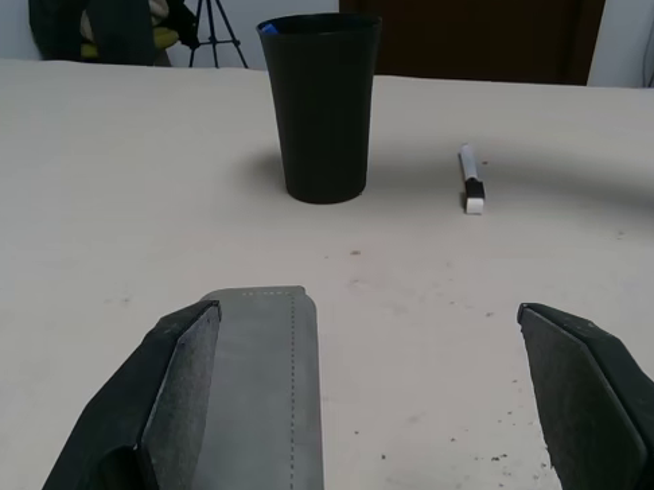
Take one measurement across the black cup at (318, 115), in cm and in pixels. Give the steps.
Physical size ≈ 13.4 cm
Opposite edges: (318, 14), (318, 202)
Size in pixels = 202 - 14 = 188 px
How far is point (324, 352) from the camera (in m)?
0.25
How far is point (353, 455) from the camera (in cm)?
20.0
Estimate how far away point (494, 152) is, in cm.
43.8
